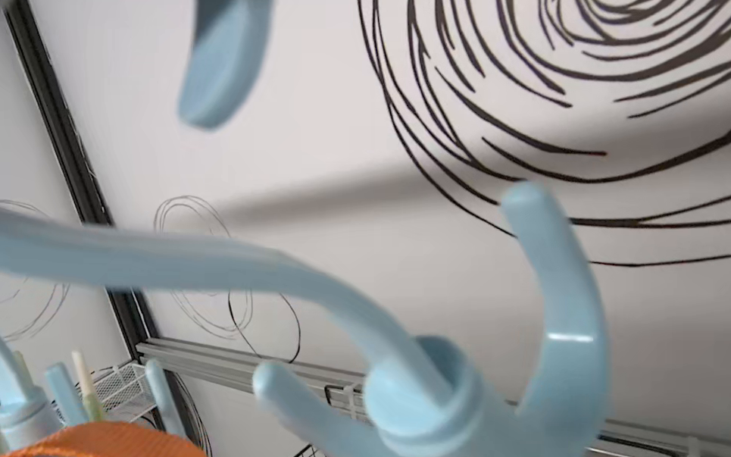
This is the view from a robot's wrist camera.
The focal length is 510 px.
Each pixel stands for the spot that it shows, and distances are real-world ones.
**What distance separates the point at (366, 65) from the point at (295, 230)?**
16.3 cm

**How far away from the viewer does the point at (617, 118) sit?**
32.9 cm

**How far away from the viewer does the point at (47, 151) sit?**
67.5 cm

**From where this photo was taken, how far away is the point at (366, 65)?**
39.9 cm

